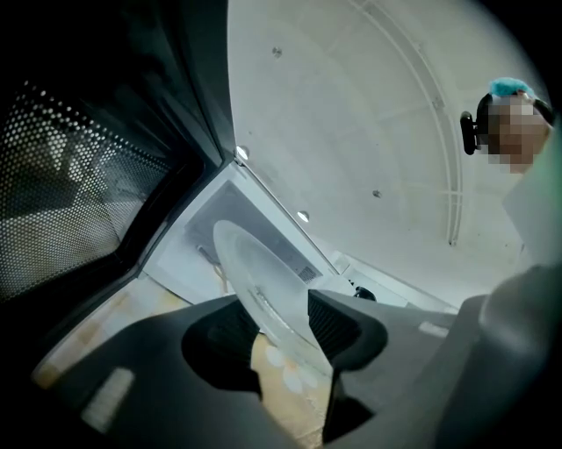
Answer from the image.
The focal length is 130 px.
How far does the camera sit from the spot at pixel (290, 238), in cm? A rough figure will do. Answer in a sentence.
From the lens, the spot at pixel (290, 238) is about 23 cm away.
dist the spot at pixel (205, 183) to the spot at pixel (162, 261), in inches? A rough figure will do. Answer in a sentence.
The actual distance between the spot at pixel (205, 183) and the spot at pixel (162, 261) is close to 6 in.
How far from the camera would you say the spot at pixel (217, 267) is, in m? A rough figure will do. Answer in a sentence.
The spot at pixel (217, 267) is at a depth of 0.31 m.
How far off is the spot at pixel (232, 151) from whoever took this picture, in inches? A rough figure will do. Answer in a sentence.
Looking through the camera, the spot at pixel (232, 151) is about 5 in away.
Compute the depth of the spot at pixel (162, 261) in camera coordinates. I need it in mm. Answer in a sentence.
The camera sees the spot at pixel (162, 261) at a depth of 157 mm.
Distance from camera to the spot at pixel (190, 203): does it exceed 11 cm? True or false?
true
